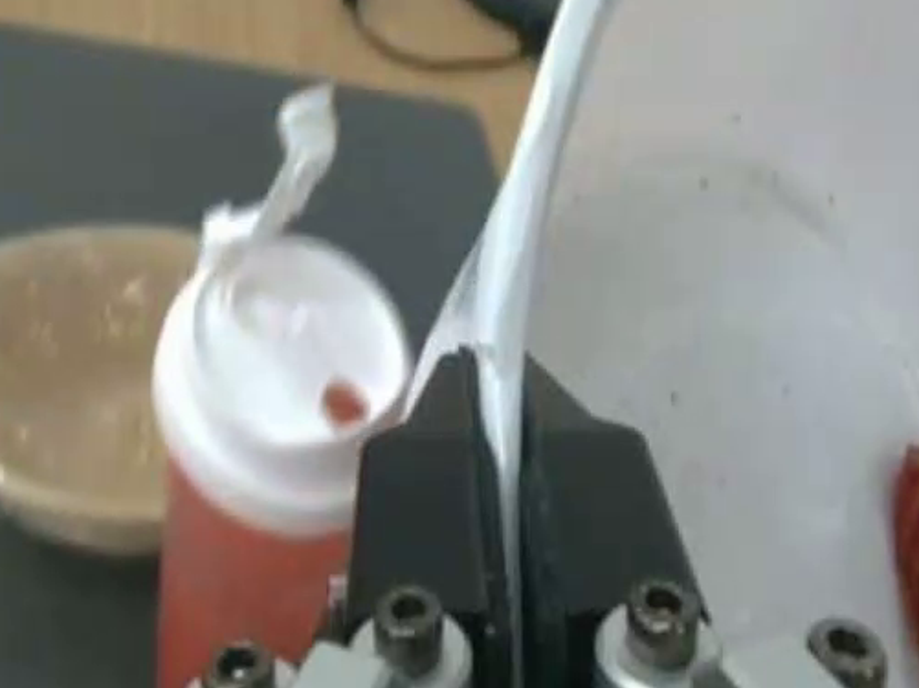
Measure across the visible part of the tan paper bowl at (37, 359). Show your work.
Physical size ≈ 13.0 cm
Opposite edges: (16, 520), (54, 231)
Size in pixels = √((54 − 16)² + (520 − 231)²) = 291 px
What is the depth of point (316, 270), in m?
0.316
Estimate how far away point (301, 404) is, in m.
0.284
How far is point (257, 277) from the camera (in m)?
0.308
